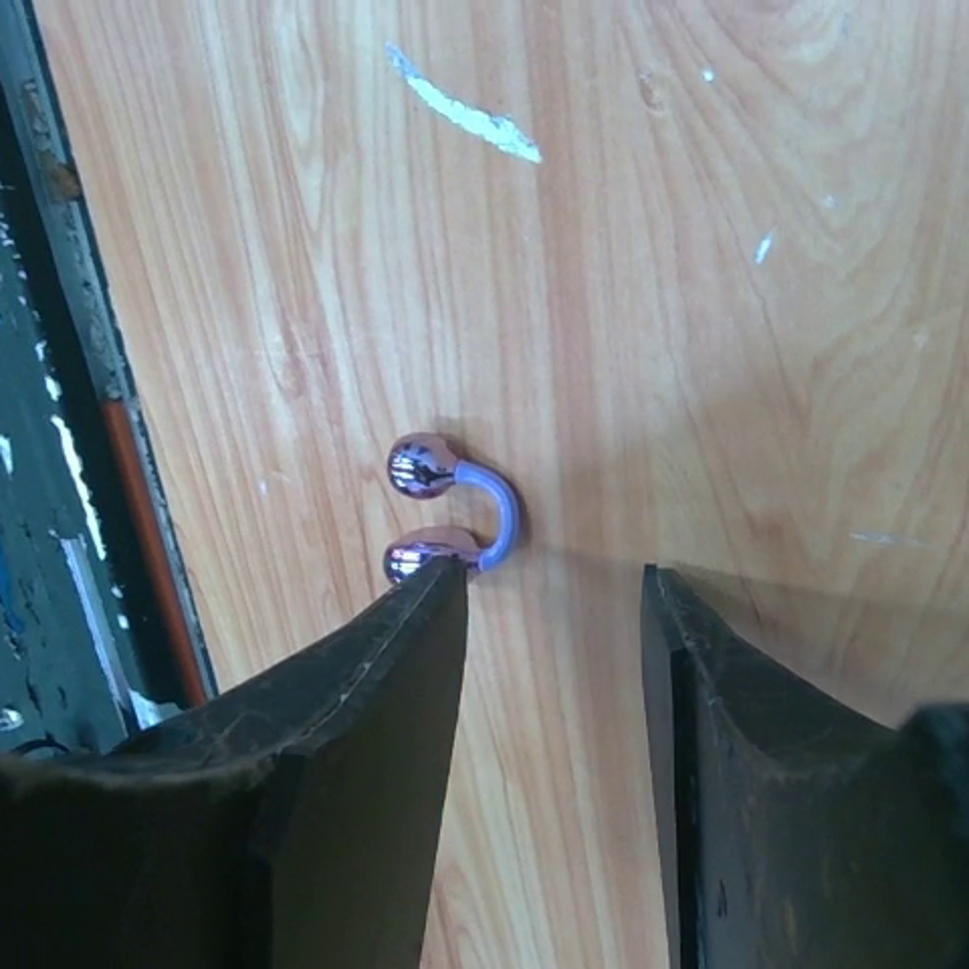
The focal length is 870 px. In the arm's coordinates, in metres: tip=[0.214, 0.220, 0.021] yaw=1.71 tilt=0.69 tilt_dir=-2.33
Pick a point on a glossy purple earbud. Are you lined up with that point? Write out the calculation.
Glossy purple earbud: pixel (424, 465)
Going straight down, the gripper lands at: (582, 558)
Gap right in the image ≈ -0.029 m
Gap up in the image ≈ 0.016 m
Image right, in the arm's axes = (cos(yaw), sin(yaw)) = (cos(1.71), sin(1.71)) = (-0.139, 0.990)
Image up, in the arm's axes = (-sin(yaw), cos(yaw)) = (-0.990, -0.139)
Move = gap right * image right + gap up * image up = -0.029 * (-0.139, 0.990) + 0.016 * (-0.990, -0.139) = (-0.012, -0.031) m
New position = tip + move = (0.214, 0.220) + (-0.012, -0.031) = (0.202, 0.189) m
Length of the move = sqrt((-0.012)^2 + (-0.031)^2) = 0.033 m
Lined up (within 0.02 m)? 0.033 >= 0.02, so no
